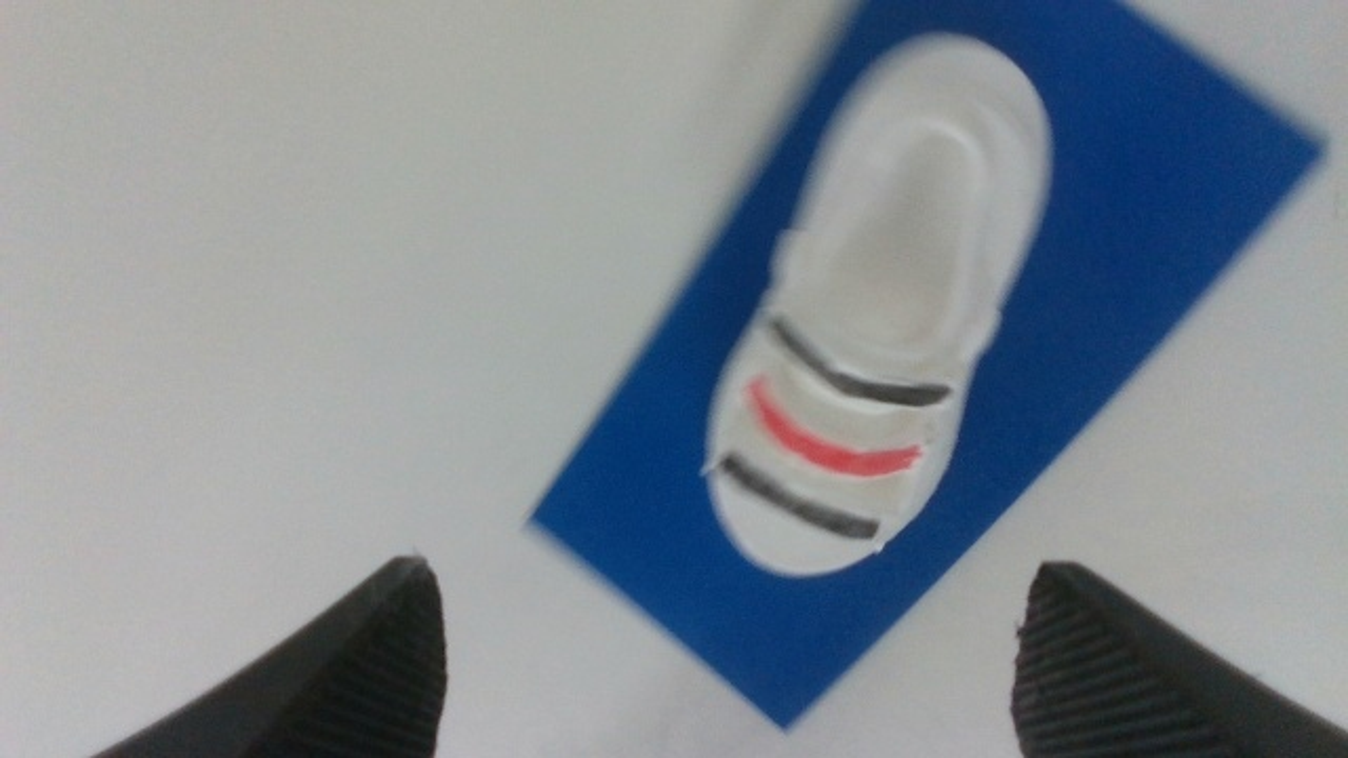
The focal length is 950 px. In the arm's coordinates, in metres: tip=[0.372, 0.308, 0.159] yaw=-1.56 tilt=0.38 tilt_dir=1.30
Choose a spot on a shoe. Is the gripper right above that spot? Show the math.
Shoe: pixel (906, 241)
Going straight down, the gripper lands at: (888, 383)
Offset right in the picture ≈ 0.000 m
Offset up in the picture ≈ 0.034 m
Picture right, in the arm's axes = (cos(yaw), sin(yaw)) = (cos(-1.56), sin(-1.56)) = (0.011, -1.000)
Picture up, in the arm's axes = (-sin(yaw), cos(yaw)) = (1.000, 0.011)
Move = offset right * picture right + offset up * picture up = 0.000 * (0.011, -1.000) + 0.034 * (1.000, 0.011) = (0.034, 0.000) m
Goal = tip + move = (0.372, 0.308) + (0.034, 0.000) = (0.406, 0.308) m
Length of the move = sqrt(0.034^2 + 0.000^2) = 0.034 m
Lined up (within 0.02 m)? 0.034 >= 0.02, so no
